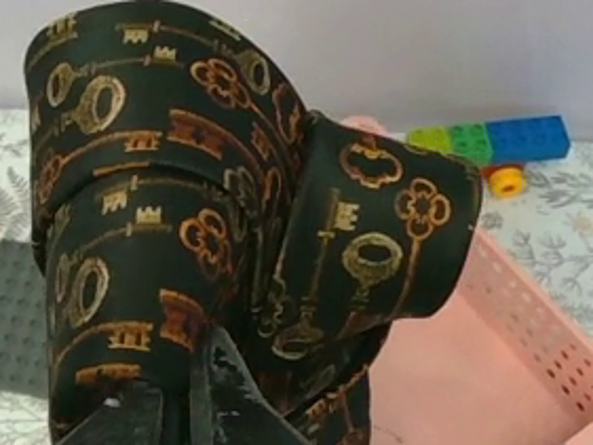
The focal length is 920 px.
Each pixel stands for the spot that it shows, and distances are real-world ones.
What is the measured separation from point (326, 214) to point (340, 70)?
0.634 metres

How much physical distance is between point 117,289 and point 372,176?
0.062 meters

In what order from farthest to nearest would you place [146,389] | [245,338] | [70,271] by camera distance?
[245,338] > [70,271] > [146,389]

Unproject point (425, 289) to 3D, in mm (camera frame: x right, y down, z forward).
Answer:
(24, 13, 178)

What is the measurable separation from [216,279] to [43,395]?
590 millimetres

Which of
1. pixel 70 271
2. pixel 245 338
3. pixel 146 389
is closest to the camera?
pixel 146 389

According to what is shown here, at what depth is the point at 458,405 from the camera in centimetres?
69.2

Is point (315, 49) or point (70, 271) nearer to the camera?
point (70, 271)

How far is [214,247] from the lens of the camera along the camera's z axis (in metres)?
0.133

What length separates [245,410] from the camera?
10.2 cm

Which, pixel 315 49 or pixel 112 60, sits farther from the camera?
pixel 315 49

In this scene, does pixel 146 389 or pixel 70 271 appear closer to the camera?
pixel 146 389

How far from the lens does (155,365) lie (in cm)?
11.5

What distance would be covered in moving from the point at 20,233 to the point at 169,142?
2.182 feet

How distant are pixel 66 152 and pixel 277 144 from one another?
36mm

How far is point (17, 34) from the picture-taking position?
76.3cm

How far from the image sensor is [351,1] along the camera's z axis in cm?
71.6

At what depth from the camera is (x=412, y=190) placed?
173mm

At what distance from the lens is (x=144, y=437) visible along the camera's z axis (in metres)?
0.091

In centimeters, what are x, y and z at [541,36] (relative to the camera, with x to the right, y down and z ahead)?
(18.8, -14.5, 74.0)

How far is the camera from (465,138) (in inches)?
30.27

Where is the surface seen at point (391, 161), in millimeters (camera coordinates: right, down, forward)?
(17, -11, 173)

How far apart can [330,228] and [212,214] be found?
3.4 centimetres
